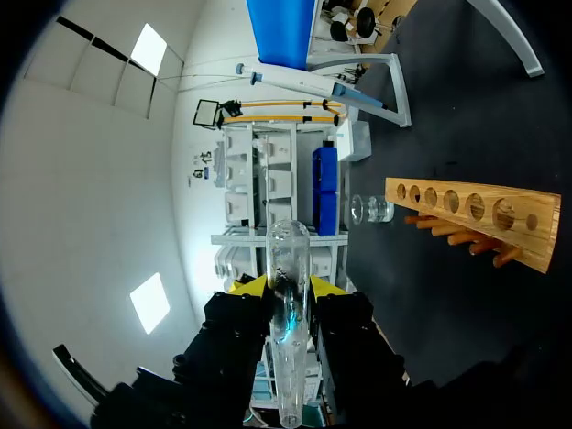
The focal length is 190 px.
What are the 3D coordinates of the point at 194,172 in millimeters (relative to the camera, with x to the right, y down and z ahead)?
(-1220, -546, 2340)

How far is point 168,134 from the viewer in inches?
84.38

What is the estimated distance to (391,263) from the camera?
381 mm

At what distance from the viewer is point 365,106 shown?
27.6 centimetres

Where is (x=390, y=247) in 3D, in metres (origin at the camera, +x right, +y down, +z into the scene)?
(0.237, 0.076, 0.393)

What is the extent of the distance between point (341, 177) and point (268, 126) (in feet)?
3.310

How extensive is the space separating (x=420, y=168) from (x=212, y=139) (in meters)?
2.486

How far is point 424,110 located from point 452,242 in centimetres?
22.9

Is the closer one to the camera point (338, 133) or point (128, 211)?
point (338, 133)

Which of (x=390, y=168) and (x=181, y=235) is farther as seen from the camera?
(x=181, y=235)

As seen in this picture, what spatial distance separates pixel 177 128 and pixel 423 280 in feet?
9.736

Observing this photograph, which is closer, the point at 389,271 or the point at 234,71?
the point at 389,271

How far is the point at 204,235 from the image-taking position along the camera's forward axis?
2.490 meters

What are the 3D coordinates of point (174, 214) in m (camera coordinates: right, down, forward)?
(-1.596, 0.007, 2.450)

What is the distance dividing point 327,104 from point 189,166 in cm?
190.0

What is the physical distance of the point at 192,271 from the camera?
2604mm

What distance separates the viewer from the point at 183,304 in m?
2.527

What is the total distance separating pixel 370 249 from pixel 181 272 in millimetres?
2896

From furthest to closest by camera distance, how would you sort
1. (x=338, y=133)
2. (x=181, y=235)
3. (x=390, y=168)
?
(x=181, y=235)
(x=338, y=133)
(x=390, y=168)

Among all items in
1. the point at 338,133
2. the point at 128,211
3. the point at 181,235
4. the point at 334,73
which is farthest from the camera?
the point at 181,235

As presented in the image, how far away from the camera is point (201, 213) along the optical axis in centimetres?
243.6

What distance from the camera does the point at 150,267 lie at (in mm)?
1883

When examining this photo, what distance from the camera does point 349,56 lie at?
0.252 metres
